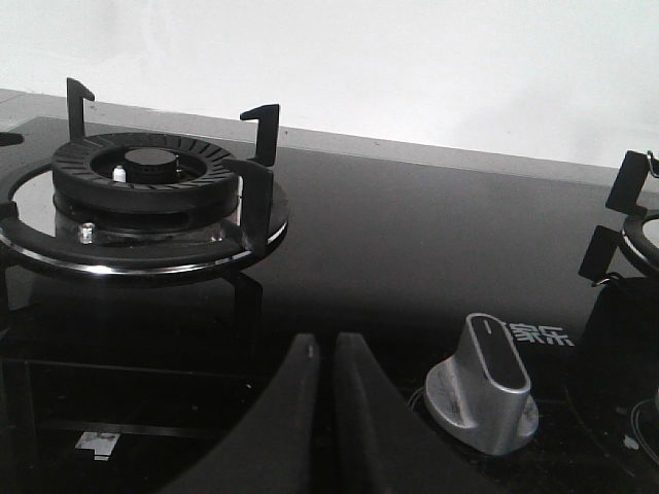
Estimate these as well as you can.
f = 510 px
Planning a pinch grasp on the silver knob at (483, 384): how wide is it?

about 4.2 cm

I want to know how far the silver knob at (483, 384) is from the camera.

about 17.6 cm

